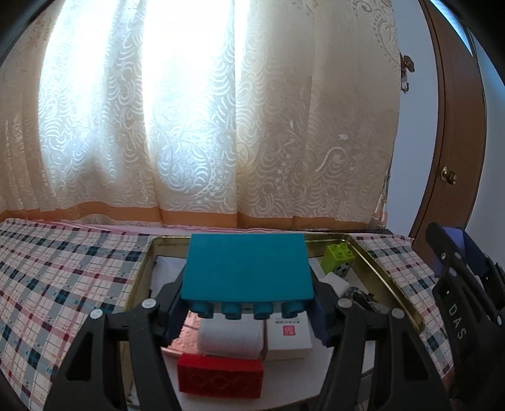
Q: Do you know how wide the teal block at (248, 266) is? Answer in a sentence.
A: The breadth of the teal block at (248, 266) is about 1.6 in.
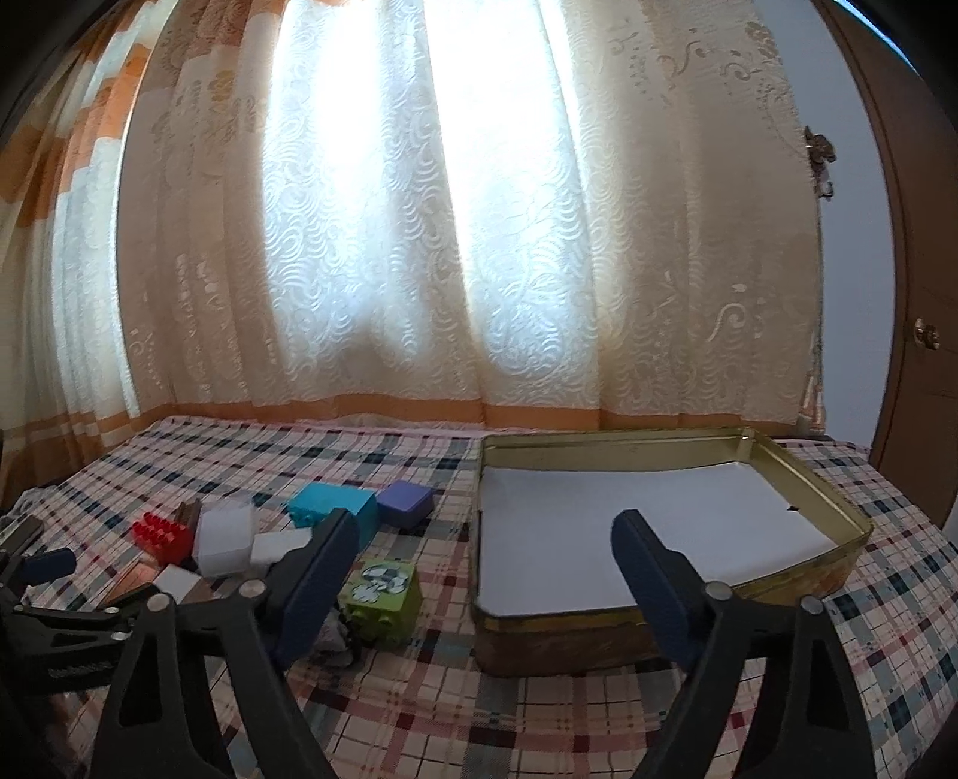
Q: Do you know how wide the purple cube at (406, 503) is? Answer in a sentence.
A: The breadth of the purple cube at (406, 503) is about 1.8 in.
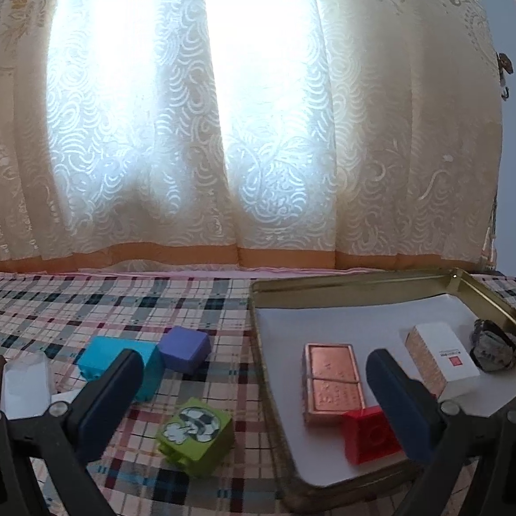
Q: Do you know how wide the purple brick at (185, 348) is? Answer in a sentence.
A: The breadth of the purple brick at (185, 348) is about 1.8 in.
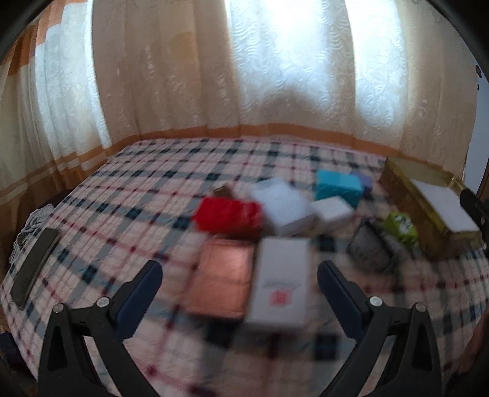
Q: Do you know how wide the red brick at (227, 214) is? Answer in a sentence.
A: The breadth of the red brick at (227, 214) is about 1.4 in.
